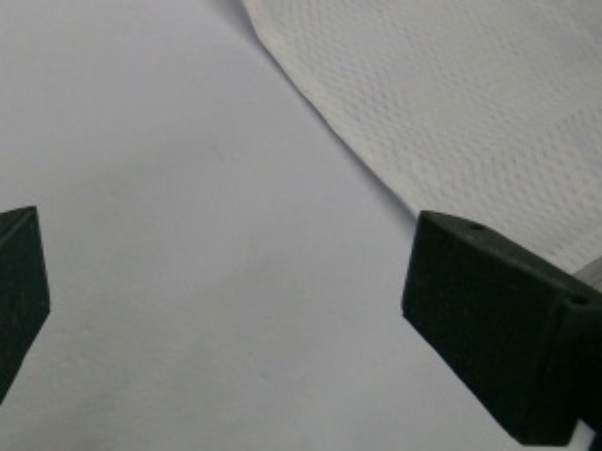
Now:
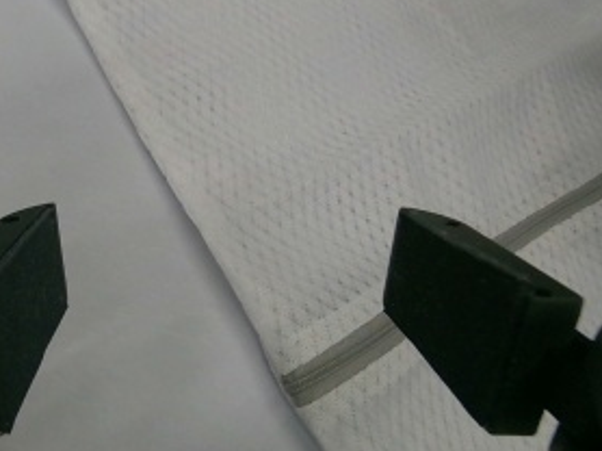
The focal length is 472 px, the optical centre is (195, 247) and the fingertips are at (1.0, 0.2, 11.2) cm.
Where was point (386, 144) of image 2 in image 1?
[552, 127]
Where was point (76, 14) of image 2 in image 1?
[262, 39]
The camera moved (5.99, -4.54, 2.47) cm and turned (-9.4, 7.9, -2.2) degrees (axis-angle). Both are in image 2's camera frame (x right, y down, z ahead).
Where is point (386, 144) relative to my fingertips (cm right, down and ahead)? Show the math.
In image 1: (552, 127)
Lens distortion: small
Corrected for the turn = (552, 127) rotated by (9.4, -7.9, 2.2) degrees = (479, 68)
Parallax in x = 479 − 386 = 93 px
Pixels from centre = 479 − 195 = 284 px
Depth = (focal length × move right − pixels from centre × move ahead) / parallax = (472 × 5.99 − 284 × 2.47) / 93 = (2827.28 − 701.48) / 93 = 2125.8 / 93 = 22.9 cm
Right of the camera ≈ 9.4 cm
Down from the camera ≈ -5.1 cm
From the fingertips = (right, down, depth) − fingertips = (9.4, -5.1, 22.9) − (1.0, 0.2, 11.2) = (8.4, -5.3, 11.7) cm
Between the fingers? no
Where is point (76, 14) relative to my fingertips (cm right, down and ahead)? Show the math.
In image 1: (262, 39)
Lens distortion: small
Corrected for the turn = (262, 39) rotated by (9.4, -7.9, 2.2) degrees = (210, -57)
Parallax in x = 210 − 76 = 134 px
Pixels from centre = 210 − 195 = 15 px
Depth = (focal length × move right − pixels from centre × move ahead) / parallax = (472 × 5.99 − 15 × 2.47) / 134 = (2827.28 − 37.05) / 134 = 2790.23 / 134 = 20.8 cm
Right of the camera = (x − centre x) × depth / focal length = (76 − 195) × 20.8 / 472 = -5.2 cm
Down from the camera = (y − centre y) × depth / focal length = (14 − 247) × 20.8 / 472 = -10.3 cm
From the fingertips = (right, down, depth) − fingertips = (-5.2, -10.3, 20.8) − (1.0, 0.2, 11.2) = (-6.2, -10.5, 9.6) cm
Between the fingers? no
